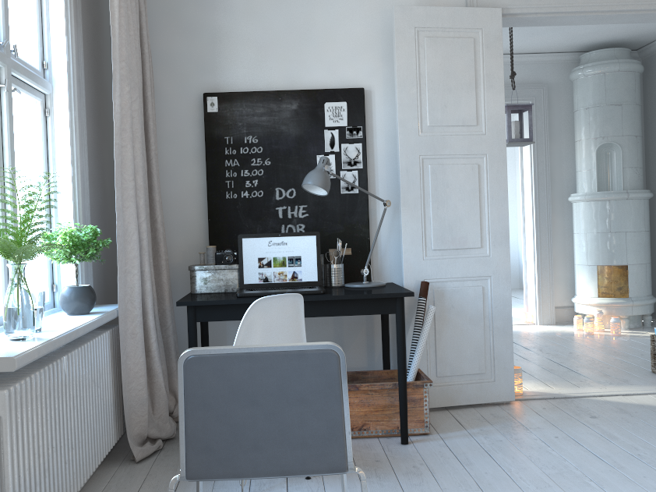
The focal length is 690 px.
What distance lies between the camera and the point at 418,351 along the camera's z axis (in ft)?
12.3

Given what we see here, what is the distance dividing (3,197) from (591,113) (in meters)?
5.85

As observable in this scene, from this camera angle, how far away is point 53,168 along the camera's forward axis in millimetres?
3133

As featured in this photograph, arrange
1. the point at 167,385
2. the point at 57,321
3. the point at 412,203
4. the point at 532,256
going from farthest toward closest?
1. the point at 532,256
2. the point at 412,203
3. the point at 167,385
4. the point at 57,321

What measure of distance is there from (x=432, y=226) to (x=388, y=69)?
979 mm

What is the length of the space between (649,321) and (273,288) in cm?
476

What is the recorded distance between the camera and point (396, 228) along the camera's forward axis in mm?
4169

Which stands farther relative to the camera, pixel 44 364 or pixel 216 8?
pixel 216 8

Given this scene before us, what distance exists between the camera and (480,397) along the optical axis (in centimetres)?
412

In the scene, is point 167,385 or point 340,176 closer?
point 167,385

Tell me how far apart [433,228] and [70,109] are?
2078mm

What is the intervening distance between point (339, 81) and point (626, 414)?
2.49 m

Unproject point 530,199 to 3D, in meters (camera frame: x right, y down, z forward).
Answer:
(2.12, -0.49, 7.35)

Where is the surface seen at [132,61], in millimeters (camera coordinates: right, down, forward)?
(-966, -907, 3361)

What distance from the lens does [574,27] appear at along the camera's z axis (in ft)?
20.7

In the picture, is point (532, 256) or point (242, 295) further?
point (532, 256)

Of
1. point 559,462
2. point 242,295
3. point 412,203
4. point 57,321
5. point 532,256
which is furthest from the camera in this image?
point 532,256

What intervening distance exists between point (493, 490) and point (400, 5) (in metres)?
2.77

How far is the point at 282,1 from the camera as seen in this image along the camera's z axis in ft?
13.4

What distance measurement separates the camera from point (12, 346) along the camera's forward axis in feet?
6.99

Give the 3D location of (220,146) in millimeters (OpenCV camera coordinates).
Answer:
(-634, -586, 4030)

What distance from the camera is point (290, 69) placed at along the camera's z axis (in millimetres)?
4104

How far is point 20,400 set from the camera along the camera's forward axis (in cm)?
208
